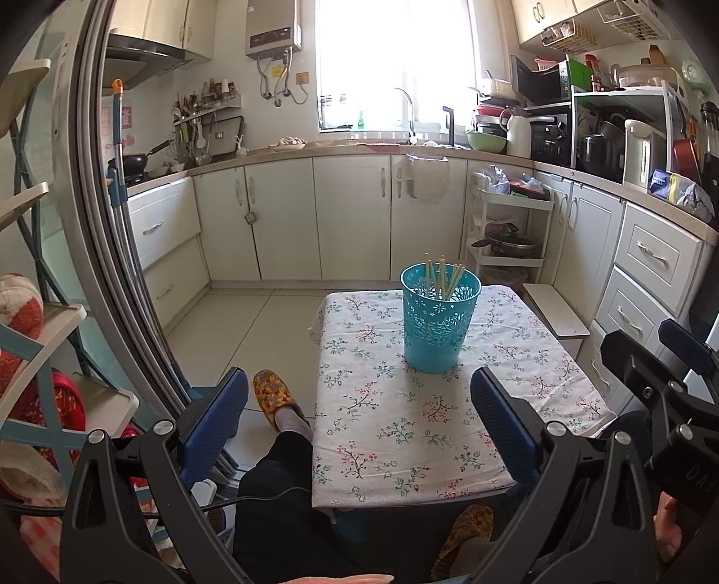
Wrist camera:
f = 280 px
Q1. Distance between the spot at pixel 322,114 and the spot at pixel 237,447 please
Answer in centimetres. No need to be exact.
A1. Around 186 cm, point to point.

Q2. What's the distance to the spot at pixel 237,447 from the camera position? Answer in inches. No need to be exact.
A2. The spot at pixel 237,447 sits about 28 in away.

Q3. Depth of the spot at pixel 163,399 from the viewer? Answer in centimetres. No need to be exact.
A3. Roughly 42 cm.

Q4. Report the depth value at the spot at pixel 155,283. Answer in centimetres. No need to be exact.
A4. Looks like 106 cm.

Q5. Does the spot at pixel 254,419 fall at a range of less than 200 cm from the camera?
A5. Yes

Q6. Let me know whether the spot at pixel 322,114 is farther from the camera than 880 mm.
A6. Yes

